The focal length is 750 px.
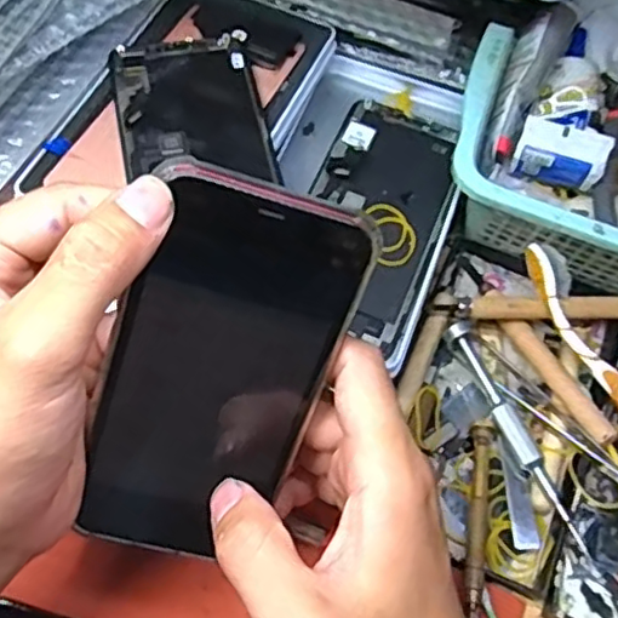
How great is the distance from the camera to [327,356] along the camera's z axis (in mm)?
262

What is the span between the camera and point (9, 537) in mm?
221

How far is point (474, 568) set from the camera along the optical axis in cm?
33.7

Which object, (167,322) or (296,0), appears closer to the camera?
(167,322)

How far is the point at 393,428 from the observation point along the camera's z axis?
0.832 ft

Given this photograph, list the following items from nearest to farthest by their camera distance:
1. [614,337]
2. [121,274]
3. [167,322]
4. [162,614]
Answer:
[121,274], [167,322], [162,614], [614,337]

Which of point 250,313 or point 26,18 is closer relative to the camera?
point 250,313

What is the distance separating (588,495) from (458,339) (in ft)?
0.32

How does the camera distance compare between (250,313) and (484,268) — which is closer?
(250,313)

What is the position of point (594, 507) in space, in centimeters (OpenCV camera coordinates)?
(13.5, 9.4, 36.1)

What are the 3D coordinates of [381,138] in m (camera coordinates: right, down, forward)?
(0.040, -0.097, 0.429)

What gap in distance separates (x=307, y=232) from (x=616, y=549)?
22.3 cm

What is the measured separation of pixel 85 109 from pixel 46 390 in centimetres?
22.1

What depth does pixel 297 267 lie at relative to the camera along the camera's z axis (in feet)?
0.81

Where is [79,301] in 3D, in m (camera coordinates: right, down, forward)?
(-0.064, -0.002, 0.204)

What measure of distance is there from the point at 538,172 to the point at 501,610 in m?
0.23

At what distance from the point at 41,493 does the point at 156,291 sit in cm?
7.3

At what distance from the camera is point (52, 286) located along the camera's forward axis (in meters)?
0.20

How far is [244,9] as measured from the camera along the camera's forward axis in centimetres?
42.6

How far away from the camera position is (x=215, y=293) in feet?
0.82

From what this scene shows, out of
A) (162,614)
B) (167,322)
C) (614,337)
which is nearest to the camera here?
(167,322)

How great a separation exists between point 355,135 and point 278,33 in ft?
0.23

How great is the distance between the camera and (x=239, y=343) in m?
0.26
